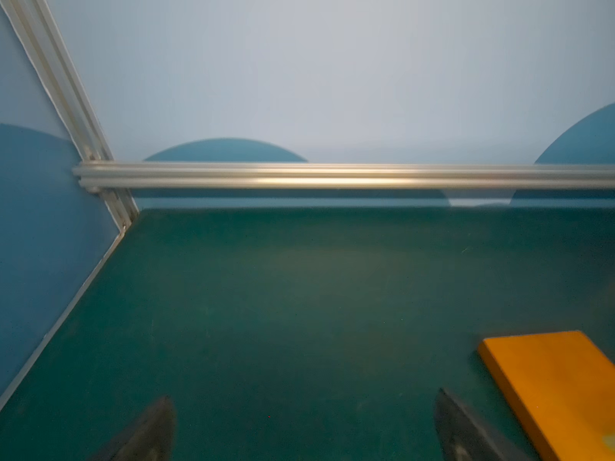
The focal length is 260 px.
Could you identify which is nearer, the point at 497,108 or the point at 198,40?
the point at 198,40

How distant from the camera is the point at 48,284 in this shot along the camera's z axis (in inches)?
13.09

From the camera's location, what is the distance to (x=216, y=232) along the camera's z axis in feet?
1.41

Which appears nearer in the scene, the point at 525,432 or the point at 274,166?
the point at 525,432

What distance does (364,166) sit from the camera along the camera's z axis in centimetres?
44.4

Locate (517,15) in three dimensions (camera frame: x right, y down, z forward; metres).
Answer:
(0.276, -0.262, 0.378)

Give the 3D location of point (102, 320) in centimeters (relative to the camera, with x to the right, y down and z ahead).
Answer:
(-24.8, 10.2, 29.9)

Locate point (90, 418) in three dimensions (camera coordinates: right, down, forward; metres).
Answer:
(-0.203, 0.163, 0.221)

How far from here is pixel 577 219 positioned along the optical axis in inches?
19.73

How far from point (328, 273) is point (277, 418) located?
18.6 centimetres

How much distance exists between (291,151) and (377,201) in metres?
0.18

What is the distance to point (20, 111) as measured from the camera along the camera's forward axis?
13.54 inches

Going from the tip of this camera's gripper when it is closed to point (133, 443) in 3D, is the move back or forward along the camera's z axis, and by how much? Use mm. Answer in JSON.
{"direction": "back", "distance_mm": 23}

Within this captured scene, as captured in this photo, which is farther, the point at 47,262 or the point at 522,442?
the point at 47,262

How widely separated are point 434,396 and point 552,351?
142 millimetres

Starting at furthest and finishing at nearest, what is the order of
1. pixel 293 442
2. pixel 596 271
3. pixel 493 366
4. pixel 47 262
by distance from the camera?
pixel 596 271 → pixel 47 262 → pixel 493 366 → pixel 293 442

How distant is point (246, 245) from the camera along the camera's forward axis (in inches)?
16.05

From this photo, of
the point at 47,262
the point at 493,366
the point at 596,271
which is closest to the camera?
the point at 493,366

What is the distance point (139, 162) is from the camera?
0.42 m

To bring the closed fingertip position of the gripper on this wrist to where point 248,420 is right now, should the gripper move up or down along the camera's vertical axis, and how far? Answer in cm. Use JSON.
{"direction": "down", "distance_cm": 10.6}

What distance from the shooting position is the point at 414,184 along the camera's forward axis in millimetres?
446

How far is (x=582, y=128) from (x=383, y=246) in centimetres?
39.5

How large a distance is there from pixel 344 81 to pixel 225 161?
8.94 inches

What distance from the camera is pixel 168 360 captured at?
0.872 feet

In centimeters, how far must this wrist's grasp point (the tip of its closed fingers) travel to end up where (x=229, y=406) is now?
19.0

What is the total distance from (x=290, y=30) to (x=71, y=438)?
484 mm

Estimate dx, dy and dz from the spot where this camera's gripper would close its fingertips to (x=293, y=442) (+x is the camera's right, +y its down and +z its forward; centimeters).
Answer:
(-1.0, 11.6, 12.5)
